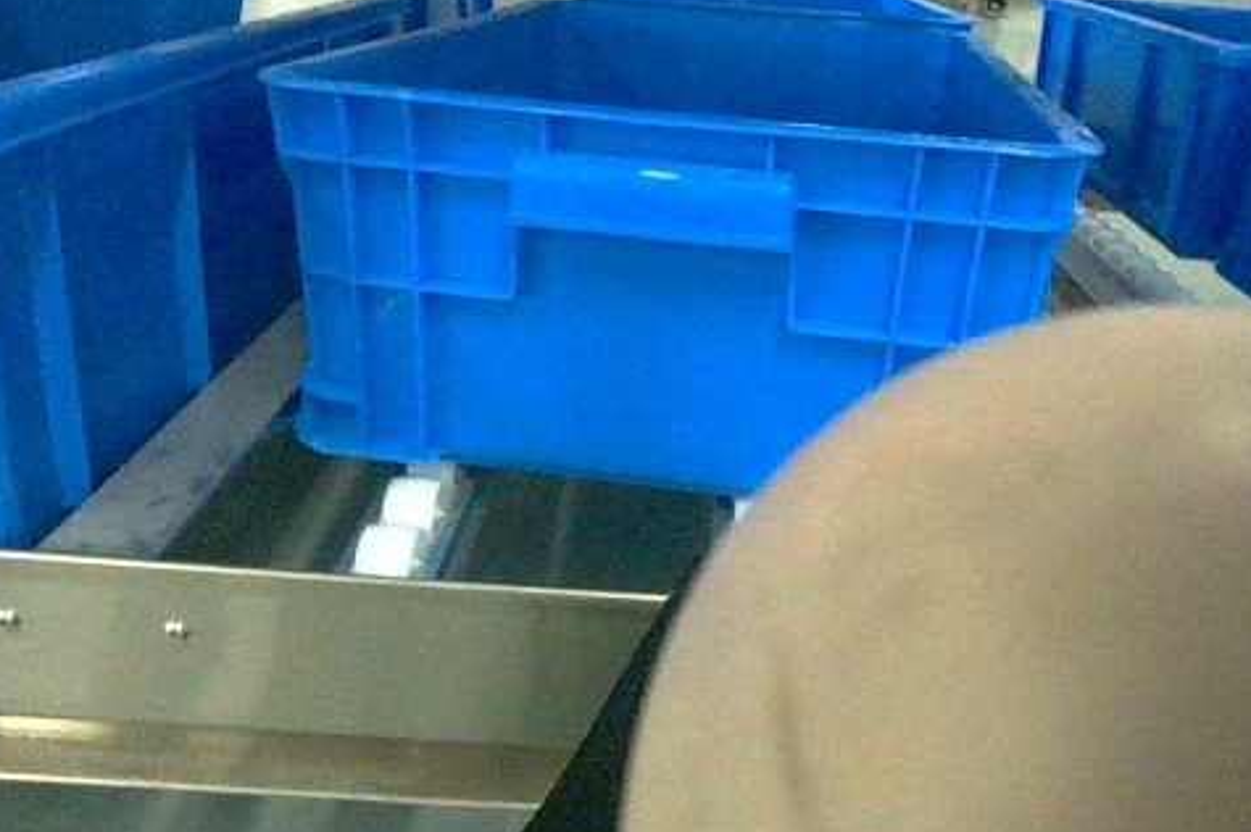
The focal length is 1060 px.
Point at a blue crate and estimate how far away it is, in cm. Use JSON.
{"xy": [620, 240], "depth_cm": 40.5}
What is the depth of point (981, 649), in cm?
7.3
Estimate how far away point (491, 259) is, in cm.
41.3
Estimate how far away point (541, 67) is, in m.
0.733
